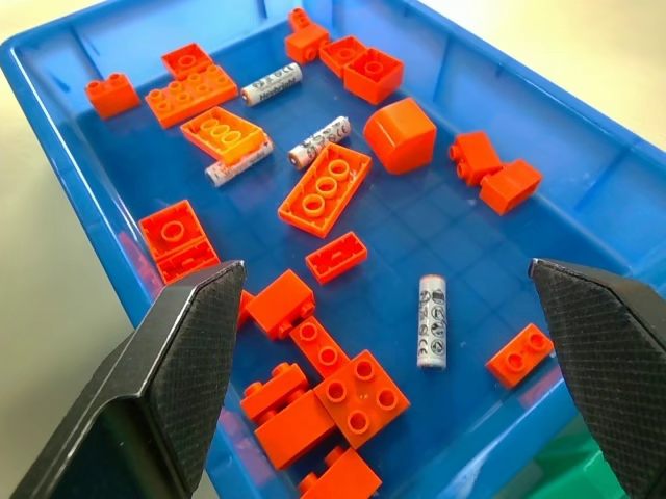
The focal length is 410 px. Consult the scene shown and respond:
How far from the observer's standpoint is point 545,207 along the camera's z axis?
232mm

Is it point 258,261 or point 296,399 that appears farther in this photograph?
point 258,261

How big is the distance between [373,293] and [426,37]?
0.16m

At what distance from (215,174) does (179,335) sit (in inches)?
7.53

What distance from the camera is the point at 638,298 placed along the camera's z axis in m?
0.07

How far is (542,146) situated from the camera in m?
0.22

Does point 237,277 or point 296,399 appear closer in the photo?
point 237,277

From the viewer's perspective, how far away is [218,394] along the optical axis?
0.08m

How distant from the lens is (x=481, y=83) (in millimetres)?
235

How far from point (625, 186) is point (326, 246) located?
0.15 meters

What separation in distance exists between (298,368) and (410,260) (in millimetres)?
85

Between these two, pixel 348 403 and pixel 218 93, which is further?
pixel 218 93

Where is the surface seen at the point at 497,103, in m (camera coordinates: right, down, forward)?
(0.097, -0.083, 0.232)

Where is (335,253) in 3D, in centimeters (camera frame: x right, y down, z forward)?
(0.4, 0.2, 21.4)

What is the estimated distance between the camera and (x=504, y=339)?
0.20 meters

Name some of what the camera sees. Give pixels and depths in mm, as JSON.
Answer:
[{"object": "batteries", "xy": [434, 320], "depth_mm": 192}]

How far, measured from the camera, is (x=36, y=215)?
242 mm

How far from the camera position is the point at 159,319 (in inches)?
2.71
